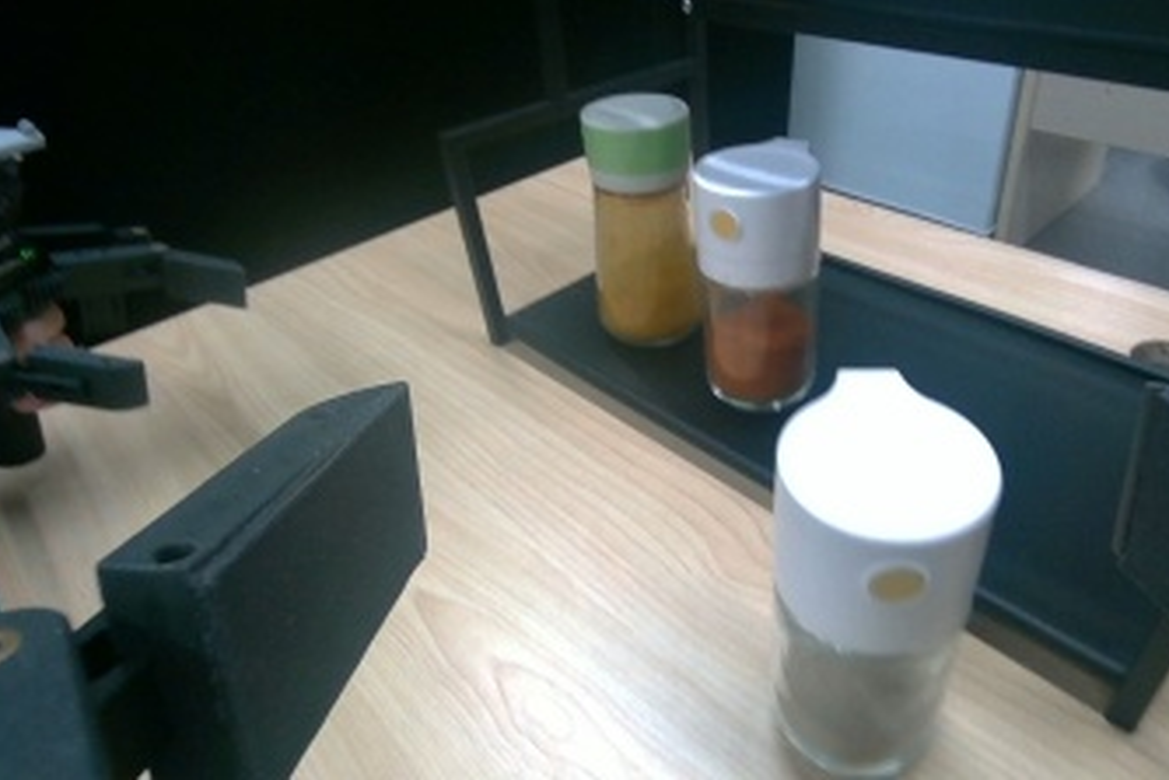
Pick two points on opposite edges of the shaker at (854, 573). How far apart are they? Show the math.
Real size ≈ 5.5 cm
Opposite edges: (775, 573), (978, 573)
Size in pixels = 978 - 775 = 203 px
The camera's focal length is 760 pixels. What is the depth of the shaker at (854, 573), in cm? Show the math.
Depth = focal length · real size / size in pixels = 760 · 5.5 / 203 = 20.6 cm
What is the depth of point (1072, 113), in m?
1.56
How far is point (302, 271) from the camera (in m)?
0.61
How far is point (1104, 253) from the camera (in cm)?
189.9
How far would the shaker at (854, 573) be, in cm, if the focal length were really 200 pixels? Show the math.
Depth = focal length · real size / size in pixels = 200 · 5.5 / 203 = 5.4 cm
